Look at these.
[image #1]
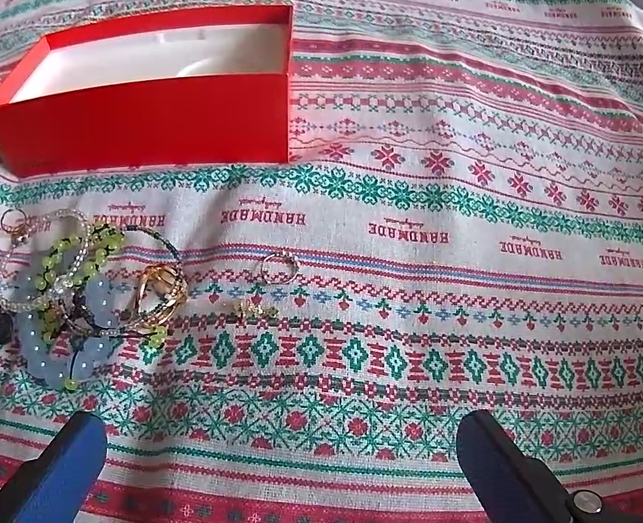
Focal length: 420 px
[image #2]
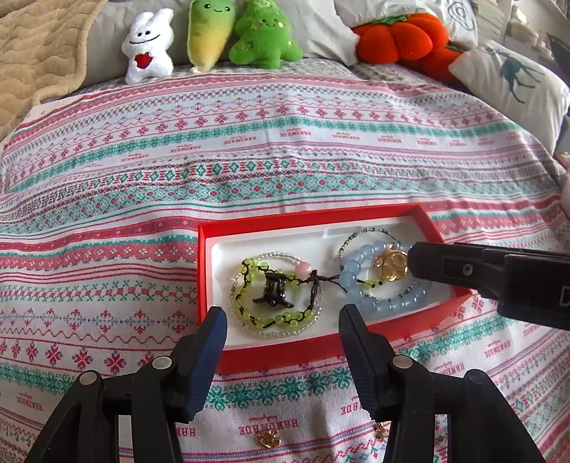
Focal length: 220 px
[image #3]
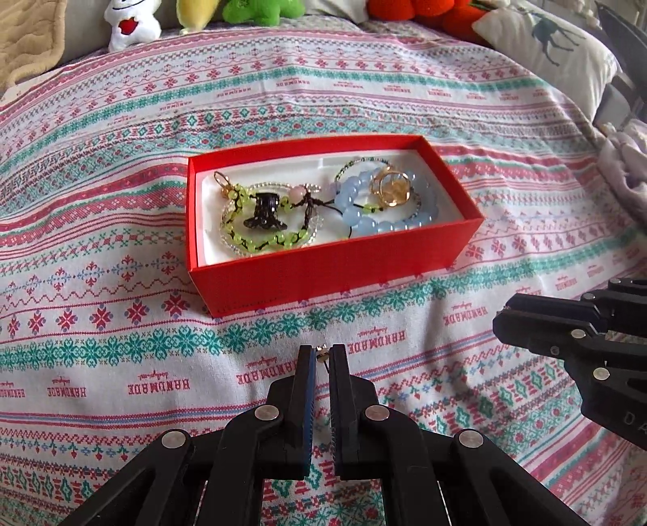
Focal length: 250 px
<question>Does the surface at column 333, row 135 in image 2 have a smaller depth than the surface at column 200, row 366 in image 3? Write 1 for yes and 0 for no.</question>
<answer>0</answer>
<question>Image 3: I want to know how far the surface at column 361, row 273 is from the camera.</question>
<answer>0.185 m</answer>
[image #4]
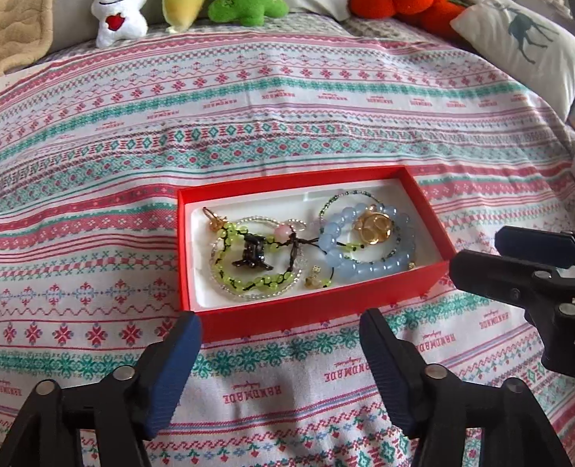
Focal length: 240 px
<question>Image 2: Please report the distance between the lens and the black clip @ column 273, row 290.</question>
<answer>0.156 m</answer>
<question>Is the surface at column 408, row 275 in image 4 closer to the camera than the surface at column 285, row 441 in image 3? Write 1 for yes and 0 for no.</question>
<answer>0</answer>
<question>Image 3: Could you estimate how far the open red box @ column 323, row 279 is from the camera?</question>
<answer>0.177 m</answer>
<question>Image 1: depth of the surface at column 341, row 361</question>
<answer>0.161 m</answer>
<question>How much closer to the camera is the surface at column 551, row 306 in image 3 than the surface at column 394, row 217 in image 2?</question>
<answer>0.088 m</answer>
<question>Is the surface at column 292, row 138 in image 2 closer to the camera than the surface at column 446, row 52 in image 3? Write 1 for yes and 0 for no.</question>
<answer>1</answer>
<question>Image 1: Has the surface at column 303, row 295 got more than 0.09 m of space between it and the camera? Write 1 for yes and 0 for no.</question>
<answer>1</answer>
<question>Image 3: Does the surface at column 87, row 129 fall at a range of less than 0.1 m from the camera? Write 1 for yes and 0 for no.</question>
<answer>0</answer>
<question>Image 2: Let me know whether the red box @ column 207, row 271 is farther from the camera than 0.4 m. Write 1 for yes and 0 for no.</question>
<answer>0</answer>
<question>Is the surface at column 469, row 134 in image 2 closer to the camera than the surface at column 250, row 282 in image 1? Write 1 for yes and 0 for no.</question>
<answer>0</answer>
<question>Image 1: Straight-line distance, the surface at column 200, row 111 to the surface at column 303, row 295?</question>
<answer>0.106 m</answer>
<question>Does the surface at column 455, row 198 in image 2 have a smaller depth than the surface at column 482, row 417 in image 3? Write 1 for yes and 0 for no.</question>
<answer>0</answer>
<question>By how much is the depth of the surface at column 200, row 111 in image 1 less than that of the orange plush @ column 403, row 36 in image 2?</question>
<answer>0.324 m</answer>
